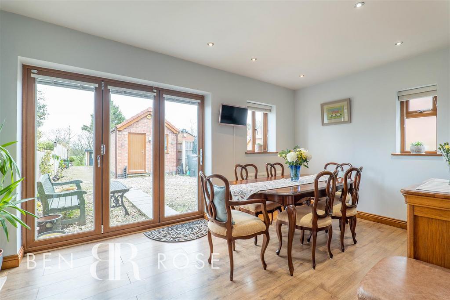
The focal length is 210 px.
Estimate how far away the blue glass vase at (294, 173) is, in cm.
300.2
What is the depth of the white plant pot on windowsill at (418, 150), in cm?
319.1
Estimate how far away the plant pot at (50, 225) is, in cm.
258.0
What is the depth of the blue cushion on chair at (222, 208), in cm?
200.6
